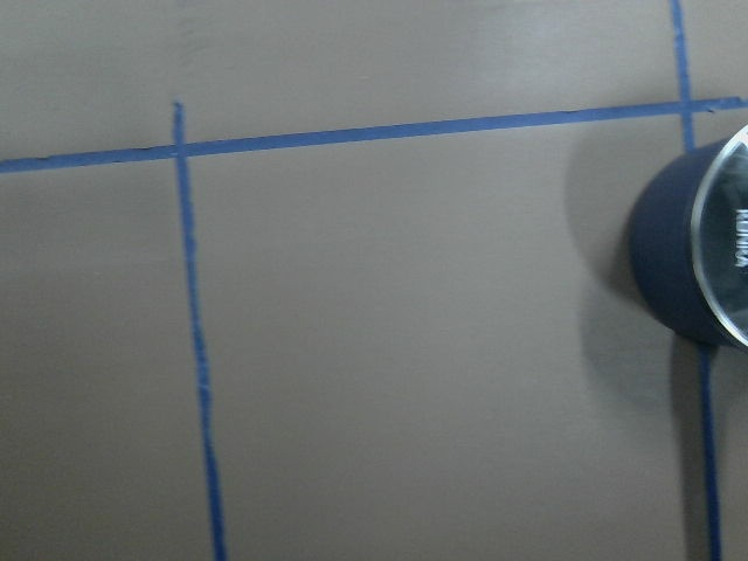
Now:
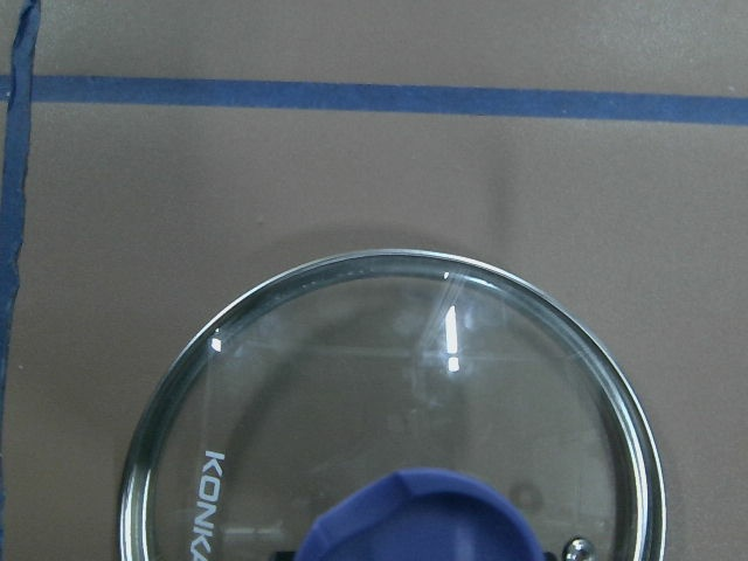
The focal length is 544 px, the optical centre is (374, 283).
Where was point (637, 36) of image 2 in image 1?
[464, 92]
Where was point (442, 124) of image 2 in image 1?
[383, 143]
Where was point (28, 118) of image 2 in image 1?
[186, 164]
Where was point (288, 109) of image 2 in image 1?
[311, 145]
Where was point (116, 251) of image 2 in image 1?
[241, 222]
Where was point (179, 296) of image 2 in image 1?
[275, 239]
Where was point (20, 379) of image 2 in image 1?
[205, 288]
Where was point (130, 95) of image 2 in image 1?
[235, 147]
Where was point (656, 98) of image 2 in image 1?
[476, 120]
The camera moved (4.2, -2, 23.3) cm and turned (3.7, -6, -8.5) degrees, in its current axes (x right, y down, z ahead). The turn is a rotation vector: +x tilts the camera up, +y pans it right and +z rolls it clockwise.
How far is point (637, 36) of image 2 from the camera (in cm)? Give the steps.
Match in image 1: (464, 92)
Lens distortion: small
Corrected for the turn = (464, 92) rotated by (-3.7, 6, 8.5) degrees = (546, 146)
Shift in y = 146 - 36 = 110 px
Pixels from centre = 146 - 283 = -137 px
Depth = (focal length * move down - pixels from centre * move ahead) / shift = (544 * (-2) - (-137) * 23.3) / 110 = (-1088 - (-3192.1)) / 110 = 2104.1 / 110 = 19.1 cm
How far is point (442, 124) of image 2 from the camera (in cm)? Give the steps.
Match in image 1: (383, 143)
Lens distortion: small
Corrected for the turn = (383, 143) rotated by (-3.7, 6, 8.5) degrees = (458, 186)
Shift in y = 186 - 124 = 62 px
Pixels from centre = 186 - 283 = -97 px
Depth = (focal length * move down - pixels from centre * move ahead) / shift = (544 * (-2) - (-97) * 23.3) / 62 = (-1088 - (-2260.1)) / 62 = 1172.1 / 62 = 18.9 cm
